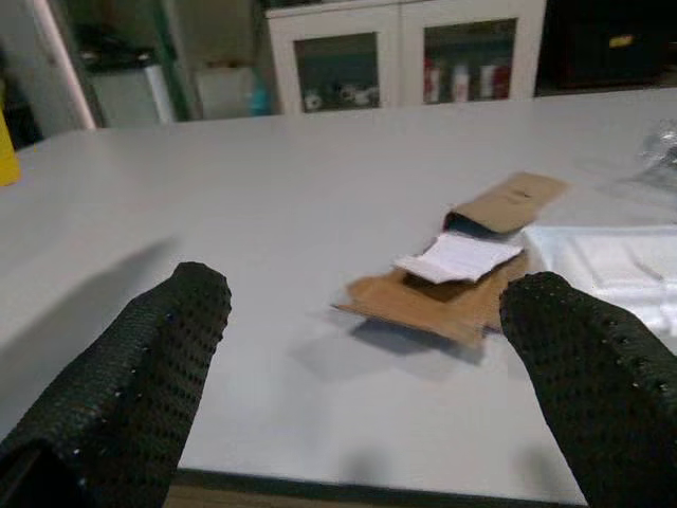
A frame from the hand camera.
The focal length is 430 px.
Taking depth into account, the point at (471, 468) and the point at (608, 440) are 12.9 centimeters apart.
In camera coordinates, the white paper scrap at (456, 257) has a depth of 28.9 centimeters.
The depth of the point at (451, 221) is 35.4 centimeters.
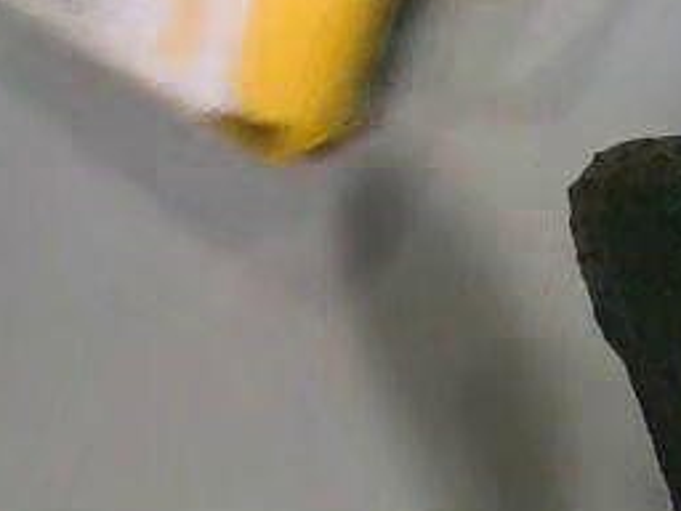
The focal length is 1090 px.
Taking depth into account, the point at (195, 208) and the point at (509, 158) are 7.4 centimeters apart.
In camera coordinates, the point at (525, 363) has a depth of 13.9 centimeters.
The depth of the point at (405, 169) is 16.0 centimeters.
